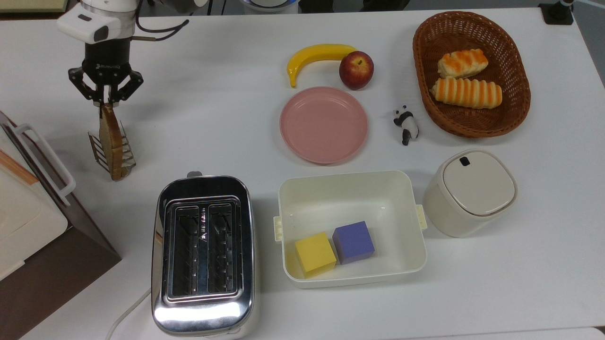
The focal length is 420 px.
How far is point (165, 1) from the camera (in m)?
0.74
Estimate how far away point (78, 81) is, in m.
0.77
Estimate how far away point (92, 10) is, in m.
0.69
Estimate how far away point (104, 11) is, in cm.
68.6
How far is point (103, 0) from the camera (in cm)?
67.8
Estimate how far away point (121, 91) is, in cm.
83.3
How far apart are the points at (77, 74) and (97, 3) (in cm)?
15.2
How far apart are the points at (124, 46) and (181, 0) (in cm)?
13.2
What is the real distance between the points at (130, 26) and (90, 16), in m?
0.07
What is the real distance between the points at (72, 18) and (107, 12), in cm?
5.4
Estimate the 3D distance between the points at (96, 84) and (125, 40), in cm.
10.4
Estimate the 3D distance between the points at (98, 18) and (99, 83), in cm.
14.0
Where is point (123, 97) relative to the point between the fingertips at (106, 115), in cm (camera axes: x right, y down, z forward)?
4.3, -3.3, -2.2
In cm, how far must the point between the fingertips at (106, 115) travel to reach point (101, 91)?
6.7
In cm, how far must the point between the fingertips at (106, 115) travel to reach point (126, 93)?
6.8
